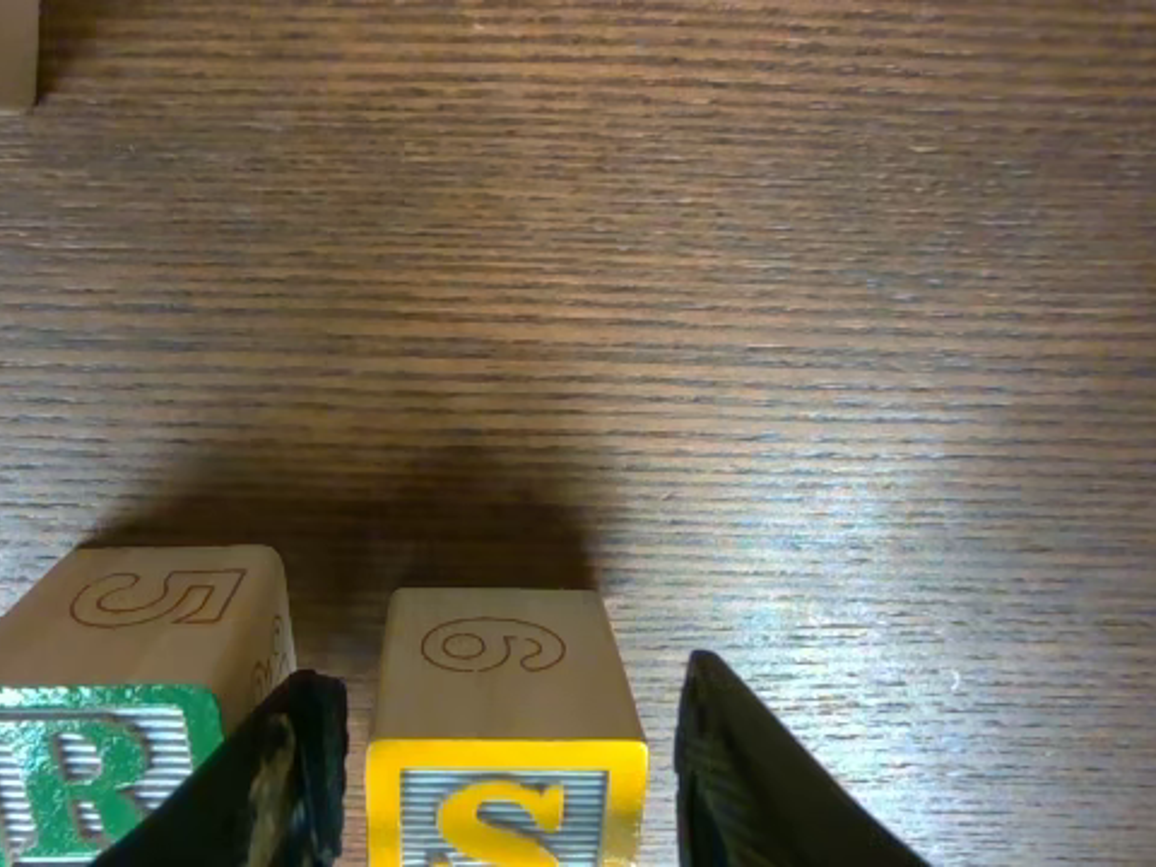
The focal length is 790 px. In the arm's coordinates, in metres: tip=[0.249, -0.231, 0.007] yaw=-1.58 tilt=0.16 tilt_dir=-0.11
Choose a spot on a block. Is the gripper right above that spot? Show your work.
Block: at (506, 769)
Where the gripper would land: (475, 711)
Error right in the image ≈ 0.003 m
Error up in the image ≈ 0.002 m
Image right, in the arm's axes = (cos(yaw), sin(yaw)) = (cos(-1.58), sin(-1.58)) = (-0.009, -1.000)
Image up, in the arm's axes = (-sin(yaw), cos(yaw)) = (1.000, -0.009)
Move = error right × image right + error up × image up = 0.003 × (-0.009, -1.000) + 0.002 × (1.000, -0.009) = (0.002, -0.003) m
Goal = tip + move = (0.249, -0.231) + (0.002, -0.003) = (0.251, -0.234) m
Distance to move = √(0.002² + (-0.003)²) = 0.004 m
Lined up (within 0.02 m)? 0.004 < 0.02, so yes
